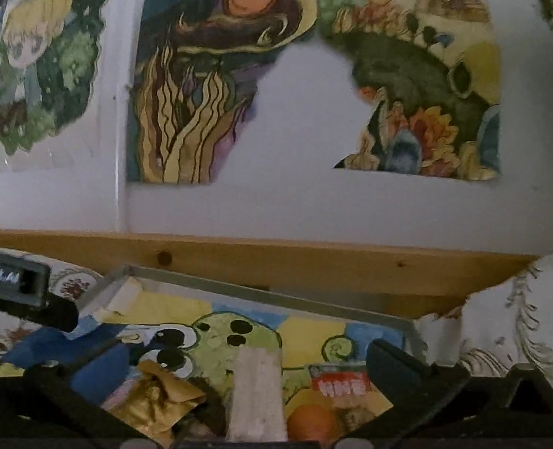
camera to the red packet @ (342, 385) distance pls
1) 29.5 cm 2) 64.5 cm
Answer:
1
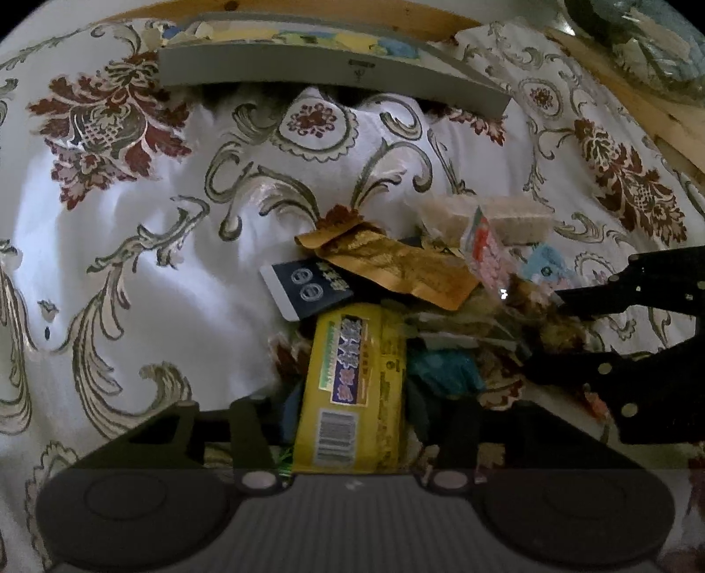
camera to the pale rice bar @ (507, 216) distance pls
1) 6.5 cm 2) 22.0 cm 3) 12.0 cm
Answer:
2
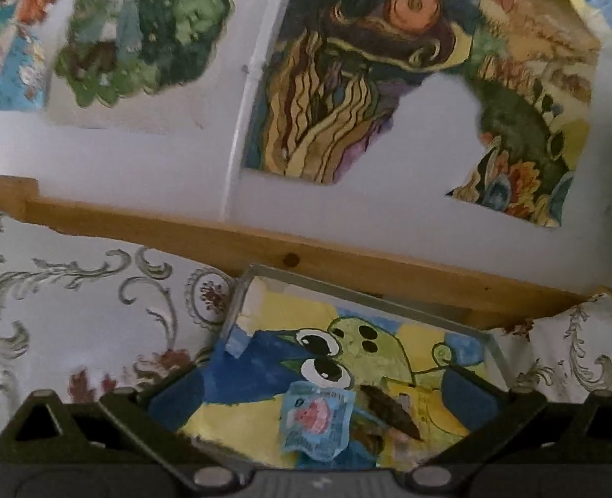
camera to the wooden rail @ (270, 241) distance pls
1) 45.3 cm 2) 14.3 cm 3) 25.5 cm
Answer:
1
